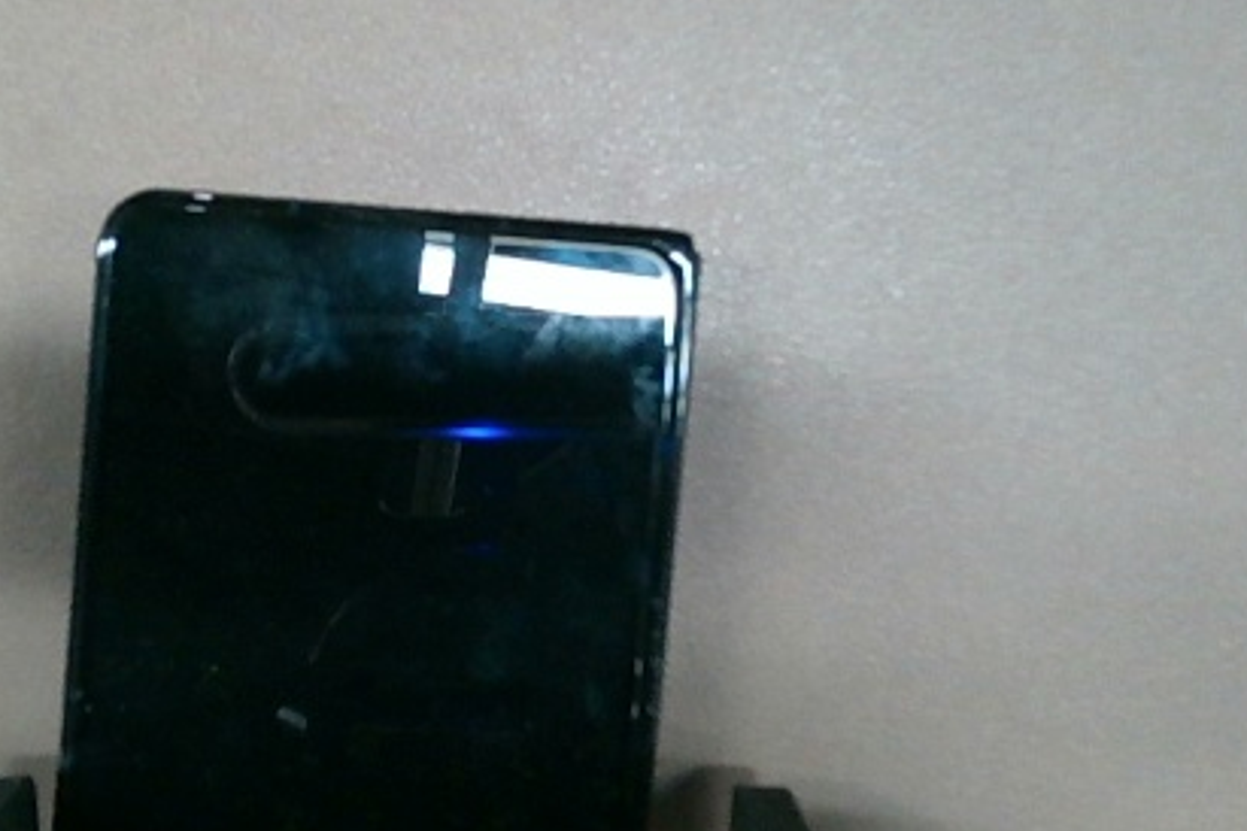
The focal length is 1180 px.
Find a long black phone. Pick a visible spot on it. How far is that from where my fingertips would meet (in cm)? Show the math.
Where the fingertips would meet: pixel (394, 811), depth ≈ 16.4 cm
Long black phone: pixel (380, 492), depth ≈ 12.8 cm
Forward = object depth - fingertip depth = 12.8 - 16.4 = -3.6 cm
Right of the fingertips ≈ 0.1 cm
Down from the fingertips ≈ -4.8 cm
Straight-line distance = √(forward² + right² + down²) = √((-3.6)² + 0.1² + (-4.8)²) = 6.0 cm
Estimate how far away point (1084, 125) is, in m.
0.146
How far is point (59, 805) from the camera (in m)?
0.131
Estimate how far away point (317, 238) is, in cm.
12.7
